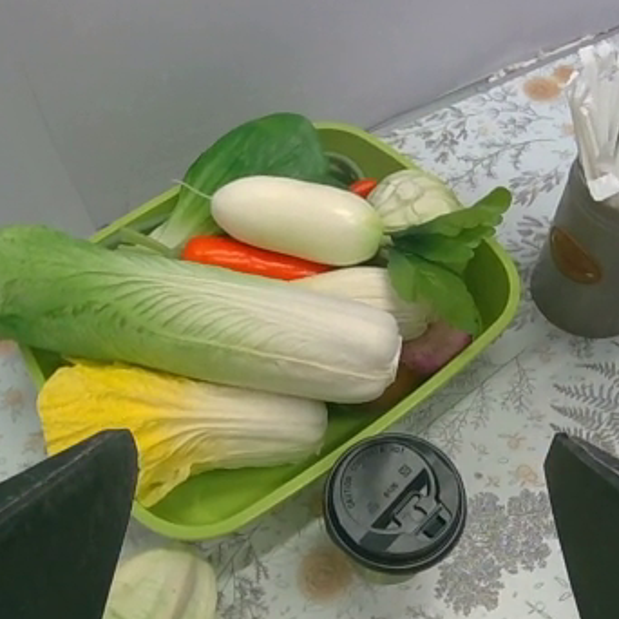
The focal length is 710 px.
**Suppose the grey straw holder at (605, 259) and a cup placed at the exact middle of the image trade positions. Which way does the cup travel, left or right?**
right

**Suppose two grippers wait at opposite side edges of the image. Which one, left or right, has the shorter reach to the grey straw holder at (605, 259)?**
right

